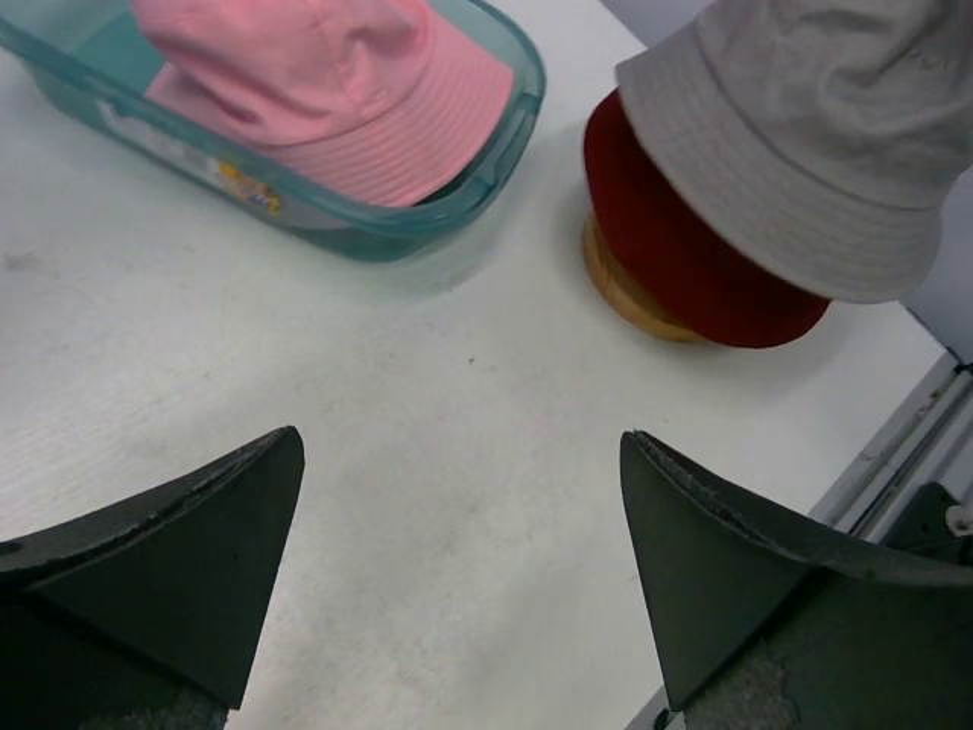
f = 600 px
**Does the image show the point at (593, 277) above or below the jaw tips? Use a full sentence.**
In the image, the point at (593, 277) is above the jaw tips.

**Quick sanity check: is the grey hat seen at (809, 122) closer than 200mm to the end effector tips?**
No

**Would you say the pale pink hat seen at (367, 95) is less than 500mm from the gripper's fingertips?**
Yes

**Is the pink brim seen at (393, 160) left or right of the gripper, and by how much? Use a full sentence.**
The lateral shift required before the jaws line up with the pink brim seen at (393, 160) is 58mm left.

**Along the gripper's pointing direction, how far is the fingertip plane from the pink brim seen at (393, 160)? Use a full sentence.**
Looking down the gripper's axis, the fingertips are behind the pink brim seen at (393, 160) by 269mm.

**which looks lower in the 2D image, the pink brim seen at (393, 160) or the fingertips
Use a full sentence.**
The fingertips are lower in the 2D image.

